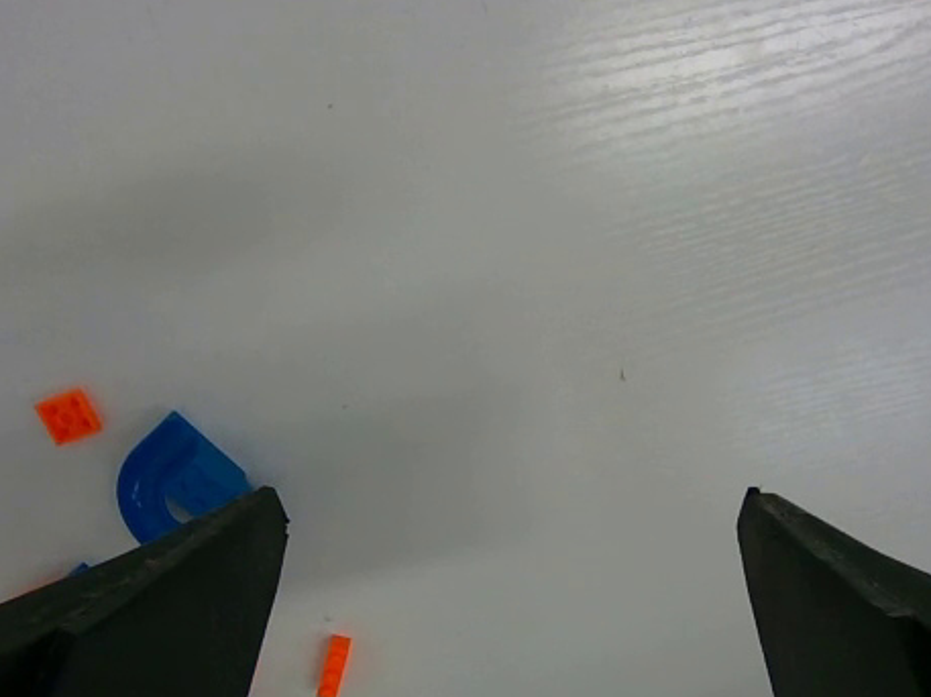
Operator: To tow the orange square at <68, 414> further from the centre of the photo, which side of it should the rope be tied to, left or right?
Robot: left
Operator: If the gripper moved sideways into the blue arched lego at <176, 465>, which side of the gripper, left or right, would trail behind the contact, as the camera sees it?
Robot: right
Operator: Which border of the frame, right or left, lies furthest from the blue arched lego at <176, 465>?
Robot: right
